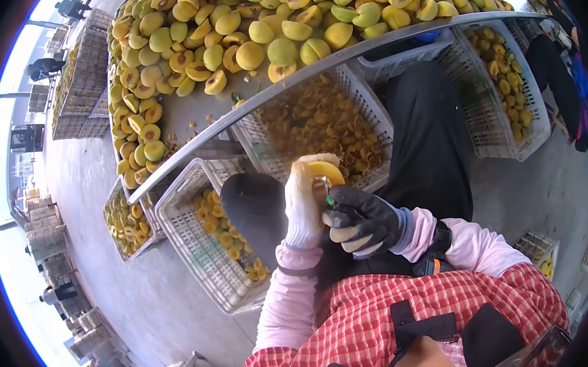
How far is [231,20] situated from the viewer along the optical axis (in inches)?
12.65

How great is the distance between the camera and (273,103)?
744 mm

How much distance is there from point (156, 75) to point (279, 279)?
21.04 inches

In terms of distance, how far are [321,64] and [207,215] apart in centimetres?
76.0

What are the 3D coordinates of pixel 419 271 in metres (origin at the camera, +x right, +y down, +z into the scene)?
(0.178, 0.128, 0.238)

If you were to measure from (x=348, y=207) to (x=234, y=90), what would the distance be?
1.106 feet

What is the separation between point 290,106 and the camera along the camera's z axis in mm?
733

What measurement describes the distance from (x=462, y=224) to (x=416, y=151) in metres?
0.149

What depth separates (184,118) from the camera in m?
0.441

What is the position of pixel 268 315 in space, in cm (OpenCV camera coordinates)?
(-4.5, 22.7, 30.2)

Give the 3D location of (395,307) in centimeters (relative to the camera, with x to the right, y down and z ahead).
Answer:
(12.1, 15.2, 19.7)

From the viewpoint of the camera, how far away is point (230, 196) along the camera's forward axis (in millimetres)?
481

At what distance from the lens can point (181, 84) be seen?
0.385m

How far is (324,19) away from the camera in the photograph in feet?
1.005

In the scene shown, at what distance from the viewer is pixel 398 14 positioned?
0.262 m

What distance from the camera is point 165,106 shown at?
0.458 meters
